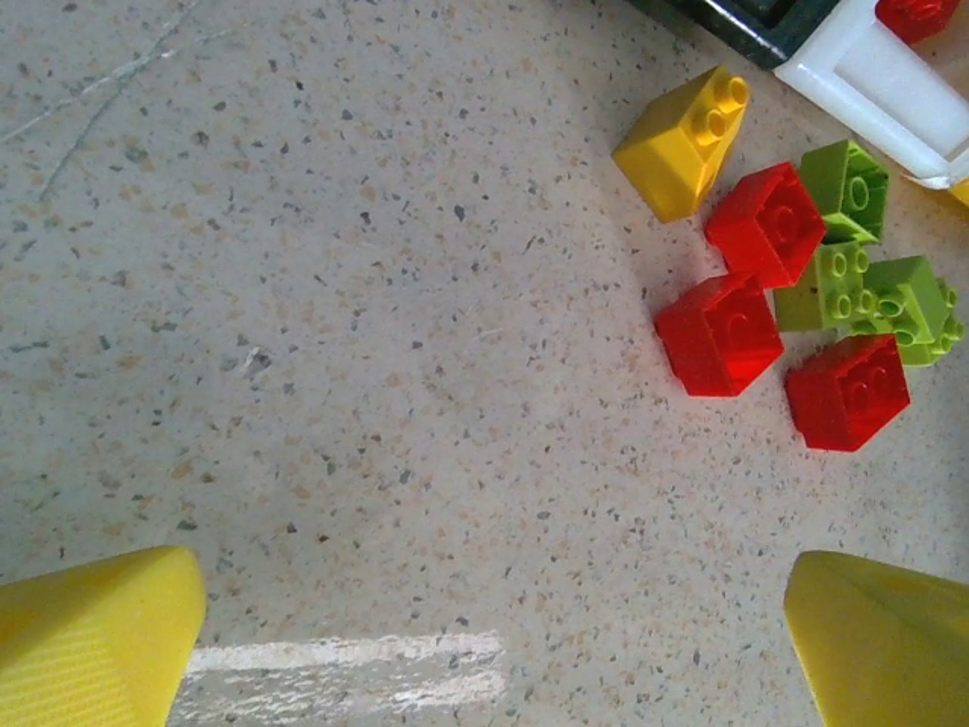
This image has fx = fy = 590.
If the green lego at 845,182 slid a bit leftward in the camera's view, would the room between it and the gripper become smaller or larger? Smaller
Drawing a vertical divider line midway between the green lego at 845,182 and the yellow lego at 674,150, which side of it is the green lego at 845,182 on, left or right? Right
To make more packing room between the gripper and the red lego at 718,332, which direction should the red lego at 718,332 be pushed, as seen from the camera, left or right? Right
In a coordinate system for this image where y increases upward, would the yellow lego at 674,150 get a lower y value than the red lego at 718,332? No
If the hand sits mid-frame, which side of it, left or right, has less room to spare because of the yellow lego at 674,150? Right
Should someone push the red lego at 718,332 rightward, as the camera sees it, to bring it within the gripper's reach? No
